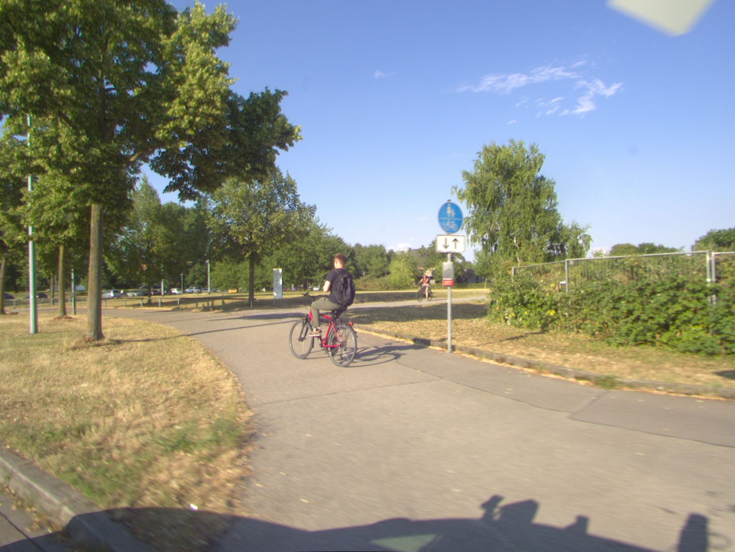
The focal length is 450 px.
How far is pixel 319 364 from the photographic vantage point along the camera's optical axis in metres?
7.91

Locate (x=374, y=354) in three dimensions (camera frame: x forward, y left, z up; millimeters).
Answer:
(8812, -120, -1475)

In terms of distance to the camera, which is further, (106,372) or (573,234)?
(573,234)

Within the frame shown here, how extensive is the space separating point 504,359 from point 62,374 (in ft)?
24.3

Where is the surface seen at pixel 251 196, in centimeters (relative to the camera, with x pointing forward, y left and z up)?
(2386, 622, 405)

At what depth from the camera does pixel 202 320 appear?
17177 millimetres

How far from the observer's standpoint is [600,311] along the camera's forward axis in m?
11.5

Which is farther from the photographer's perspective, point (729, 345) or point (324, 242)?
point (324, 242)

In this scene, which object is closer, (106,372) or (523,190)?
(106,372)

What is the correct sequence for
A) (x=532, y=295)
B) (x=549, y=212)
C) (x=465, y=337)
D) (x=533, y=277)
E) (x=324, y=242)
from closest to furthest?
(x=465, y=337) → (x=532, y=295) → (x=533, y=277) → (x=549, y=212) → (x=324, y=242)

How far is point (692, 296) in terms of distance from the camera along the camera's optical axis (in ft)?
30.9

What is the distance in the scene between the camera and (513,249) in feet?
111

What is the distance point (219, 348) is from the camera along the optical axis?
10.1 m

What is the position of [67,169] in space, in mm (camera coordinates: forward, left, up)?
(8130, 5546, 1881)

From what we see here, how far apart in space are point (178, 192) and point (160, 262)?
2014 cm

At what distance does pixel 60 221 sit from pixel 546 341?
12819 mm

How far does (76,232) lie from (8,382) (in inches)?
275

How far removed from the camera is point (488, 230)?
112 ft

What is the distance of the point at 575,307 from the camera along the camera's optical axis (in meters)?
12.4

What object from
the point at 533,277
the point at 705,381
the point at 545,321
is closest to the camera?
the point at 705,381

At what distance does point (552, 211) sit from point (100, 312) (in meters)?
31.0

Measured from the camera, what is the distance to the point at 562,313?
12.4 meters

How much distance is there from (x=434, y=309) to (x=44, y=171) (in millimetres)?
17794
